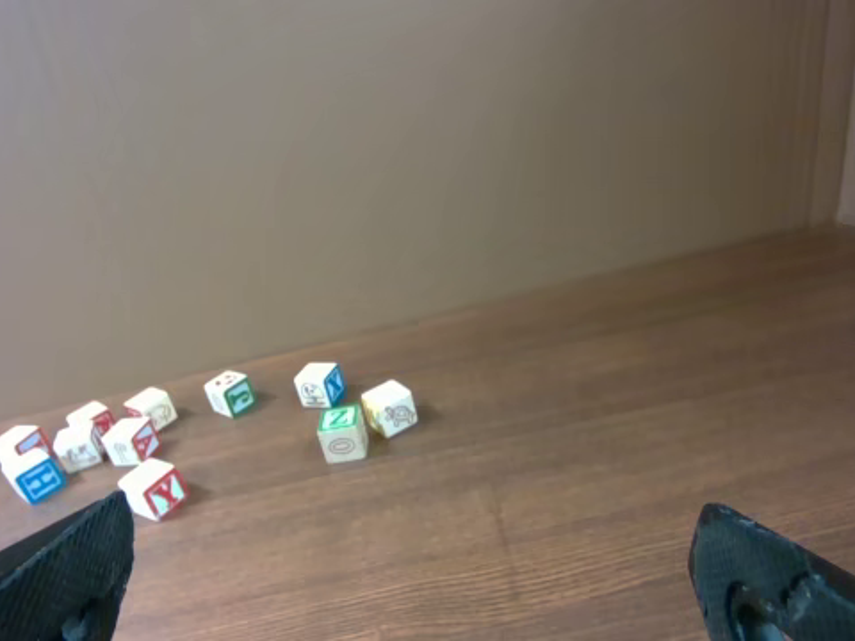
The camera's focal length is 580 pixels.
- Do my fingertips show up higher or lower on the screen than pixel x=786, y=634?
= higher
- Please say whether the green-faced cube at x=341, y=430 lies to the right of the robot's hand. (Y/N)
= N
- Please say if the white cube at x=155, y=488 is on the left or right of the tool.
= left
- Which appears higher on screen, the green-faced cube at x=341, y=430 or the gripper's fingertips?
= the green-faced cube at x=341, y=430
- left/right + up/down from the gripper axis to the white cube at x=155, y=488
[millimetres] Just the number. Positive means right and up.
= (-187, -213)
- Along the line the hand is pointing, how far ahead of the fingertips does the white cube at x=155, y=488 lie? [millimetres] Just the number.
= 254
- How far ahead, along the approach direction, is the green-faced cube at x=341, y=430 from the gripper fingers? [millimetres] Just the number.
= 280
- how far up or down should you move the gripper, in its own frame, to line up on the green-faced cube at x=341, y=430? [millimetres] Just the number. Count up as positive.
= -179
